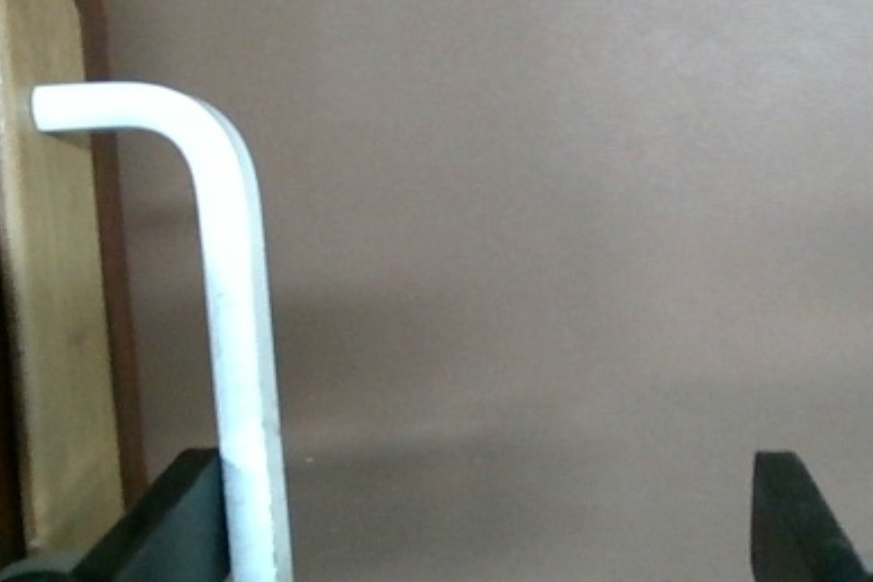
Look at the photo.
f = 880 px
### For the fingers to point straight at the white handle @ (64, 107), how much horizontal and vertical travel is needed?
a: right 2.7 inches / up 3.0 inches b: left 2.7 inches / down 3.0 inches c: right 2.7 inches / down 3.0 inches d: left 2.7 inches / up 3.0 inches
d

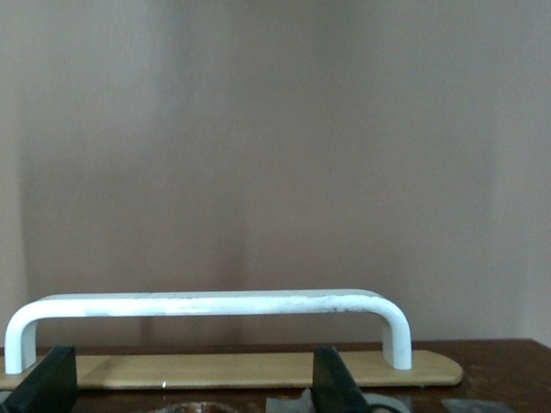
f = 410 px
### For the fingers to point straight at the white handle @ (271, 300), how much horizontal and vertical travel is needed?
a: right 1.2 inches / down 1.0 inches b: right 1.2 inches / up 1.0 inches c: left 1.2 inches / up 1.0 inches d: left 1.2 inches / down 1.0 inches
b

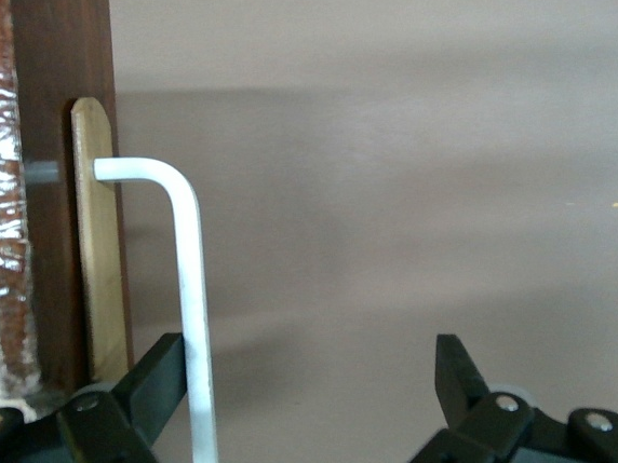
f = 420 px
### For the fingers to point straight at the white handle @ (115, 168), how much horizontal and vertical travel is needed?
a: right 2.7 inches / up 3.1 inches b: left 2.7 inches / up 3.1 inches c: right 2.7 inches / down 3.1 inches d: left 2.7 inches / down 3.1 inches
b

